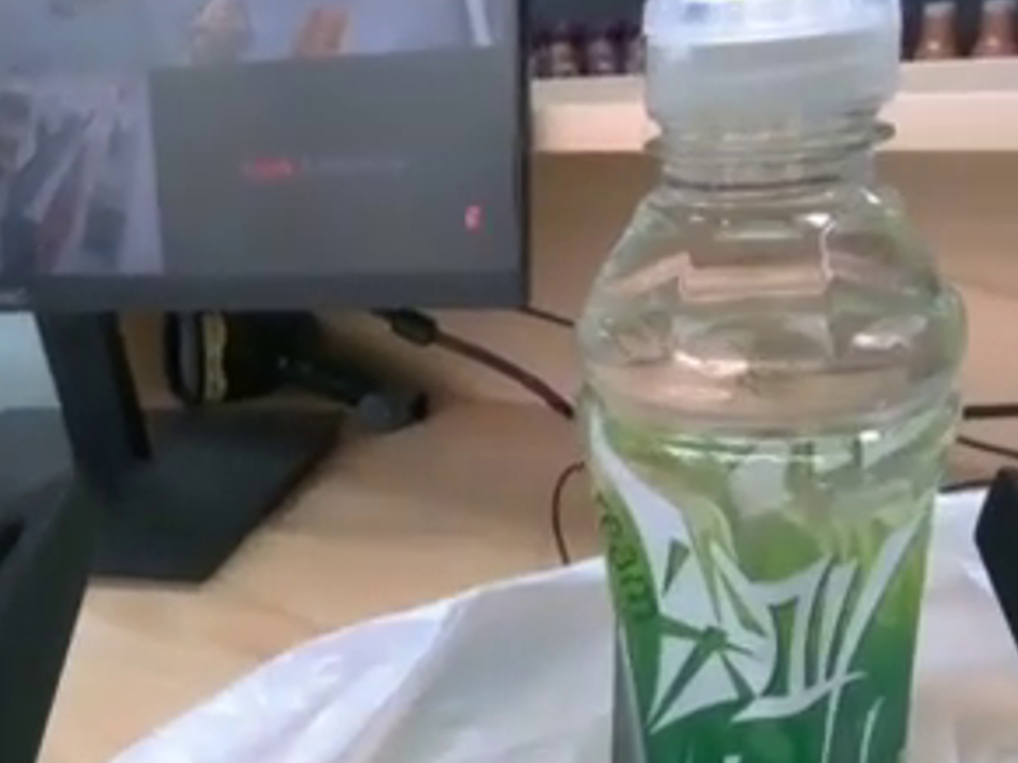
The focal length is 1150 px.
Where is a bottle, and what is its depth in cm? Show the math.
Pixel: (771, 316)
Endpoints: (599, 507), (928, 507)
Size in pixels = 928 - 599 = 329 px
Physical size ≈ 5.4 cm
Depth = focal length * physical size / size in pixels = 1150 * 5.4 / 329 = 18.9 cm
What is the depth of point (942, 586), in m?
0.304
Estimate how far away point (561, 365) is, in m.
0.606
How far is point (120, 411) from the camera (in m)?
0.573
